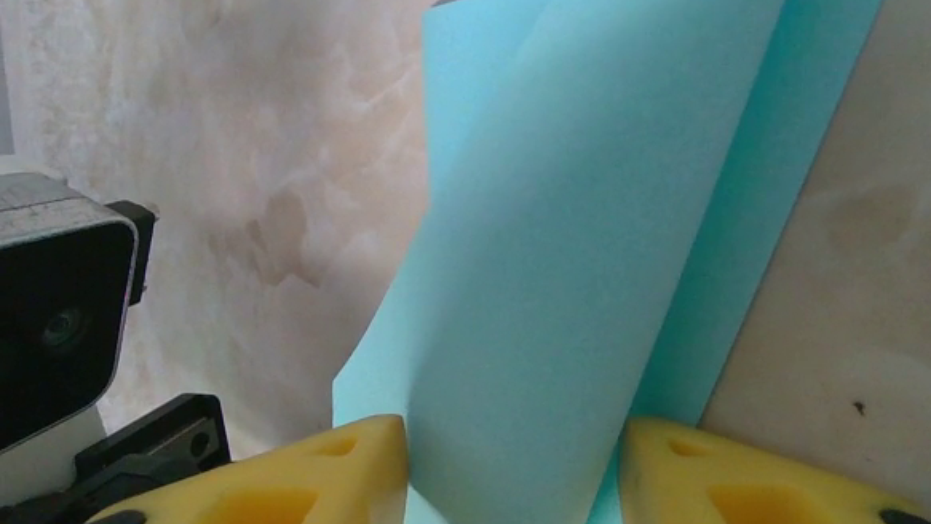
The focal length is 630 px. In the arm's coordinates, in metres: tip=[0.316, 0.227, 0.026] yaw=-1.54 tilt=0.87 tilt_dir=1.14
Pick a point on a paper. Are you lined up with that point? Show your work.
Paper: at (591, 91)
Where the gripper would land if it went straight down: (515, 447)
Offset right in the picture ≈ 0.014 m
Offset up in the picture ≈ 0.052 m
Picture right, in the arm's axes = (cos(yaw), sin(yaw)) = (cos(-1.54), sin(-1.54)) = (0.031, -1.000)
Picture up, in the arm's axes = (-sin(yaw), cos(yaw)) = (1.000, 0.031)
Move = offset right * picture right + offset up * picture up = 0.014 * (0.031, -1.000) + 0.052 * (1.000, 0.031) = (0.052, -0.012) m
Target = tip + move = (0.316, 0.227) + (0.052, -0.012) = (0.368, 0.215) m
Length of the move = sqrt(0.052^2 + (-0.012)^2) = 0.053 m
Lined up (within 0.02 m)? 0.053 >= 0.02, so no
